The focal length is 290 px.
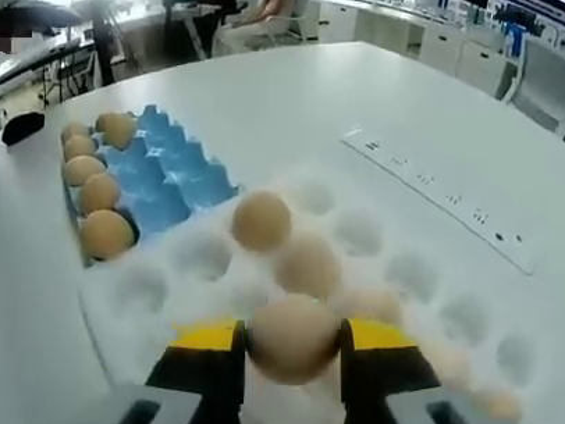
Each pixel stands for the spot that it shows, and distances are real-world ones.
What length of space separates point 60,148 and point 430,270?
0.476 m

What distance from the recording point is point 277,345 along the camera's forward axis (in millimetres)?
99

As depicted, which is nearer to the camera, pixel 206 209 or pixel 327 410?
pixel 327 410

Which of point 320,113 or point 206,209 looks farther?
point 320,113

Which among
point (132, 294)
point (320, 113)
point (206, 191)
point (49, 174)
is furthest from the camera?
point (320, 113)

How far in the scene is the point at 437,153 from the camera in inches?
14.30

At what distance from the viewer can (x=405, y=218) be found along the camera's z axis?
0.893 ft

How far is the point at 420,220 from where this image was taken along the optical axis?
271 mm

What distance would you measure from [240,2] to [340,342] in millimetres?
2959

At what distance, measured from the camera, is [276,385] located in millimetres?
138

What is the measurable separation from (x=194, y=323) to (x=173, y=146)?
0.205 meters

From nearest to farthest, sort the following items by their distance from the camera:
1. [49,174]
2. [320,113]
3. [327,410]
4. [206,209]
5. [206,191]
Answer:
[327,410], [206,209], [206,191], [49,174], [320,113]

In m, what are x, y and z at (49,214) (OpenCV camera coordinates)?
(-0.253, 0.011, 0.245)

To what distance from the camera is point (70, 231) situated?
233mm

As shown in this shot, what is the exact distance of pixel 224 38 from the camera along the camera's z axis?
5.629 feet

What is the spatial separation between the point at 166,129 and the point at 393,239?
272 mm

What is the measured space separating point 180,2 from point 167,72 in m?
1.285

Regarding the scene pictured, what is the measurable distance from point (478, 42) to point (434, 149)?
227.1 centimetres

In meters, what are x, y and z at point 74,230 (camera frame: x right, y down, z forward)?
(-0.203, 0.023, 0.235)

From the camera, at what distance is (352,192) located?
249 millimetres

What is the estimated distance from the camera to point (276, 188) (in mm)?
248

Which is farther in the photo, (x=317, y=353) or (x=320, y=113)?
(x=320, y=113)

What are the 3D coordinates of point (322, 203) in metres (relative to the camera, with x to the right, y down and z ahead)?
(0.032, -0.007, 0.238)
